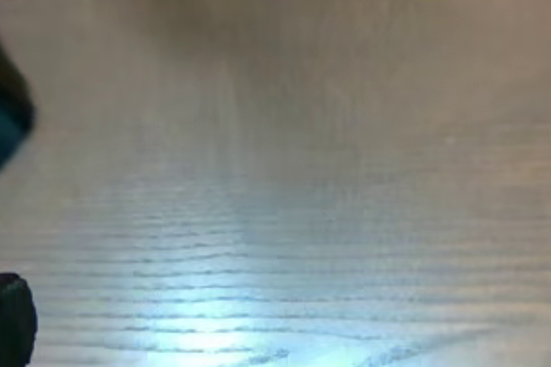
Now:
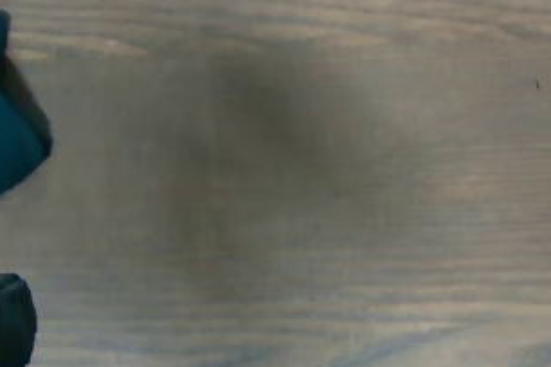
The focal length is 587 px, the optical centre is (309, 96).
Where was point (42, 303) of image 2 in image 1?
[43, 301]
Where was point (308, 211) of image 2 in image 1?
[342, 199]
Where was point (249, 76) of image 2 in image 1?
[276, 23]
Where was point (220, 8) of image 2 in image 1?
out of view
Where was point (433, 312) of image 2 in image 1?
[470, 313]
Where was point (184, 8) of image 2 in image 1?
out of view
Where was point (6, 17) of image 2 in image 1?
out of view
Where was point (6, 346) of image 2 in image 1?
on the gripper
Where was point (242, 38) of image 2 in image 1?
out of view
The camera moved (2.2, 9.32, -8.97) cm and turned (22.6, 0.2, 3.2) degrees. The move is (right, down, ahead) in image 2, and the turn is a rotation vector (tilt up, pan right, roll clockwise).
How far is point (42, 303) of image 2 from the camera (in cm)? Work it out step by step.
Same point in image 1: (43, 301)
Lens distortion: small
Without the rotation = (43, 301) rotated by (-22.6, -0.2, -3.2) degrees = (-10, 644)
Shift in y = 644 − 303 = 341 px
Pixels from centre = 644 − 96 = 548 px
Depth = (focal length × move down − pixels from centre × move ahead) / shift = (587 × 9.32 − 548 × (-8.97)) / 341 = (5470.84 − (-4915.56)) / 341 = 10386.4 / 341 = 30.5 cm
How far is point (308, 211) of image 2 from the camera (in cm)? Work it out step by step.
Same point in image 1: (342, 199)
Lens distortion: small
Without the rotation = (342, 199) rotated by (-22.6, -0.2, -3.2) degrees = (359, 468)
Shift in y = 468 − 211 = 257 px
Pixels from centre = 468 − 96 = 372 px
Depth = (focal length × move down − pixels from centre × move ahead) / shift = (587 × 9.32 − 372 × (-8.97)) / 257 = (5470.84 − (-3336.84)) / 257 = 8807.68 / 257 = 34.3 cm
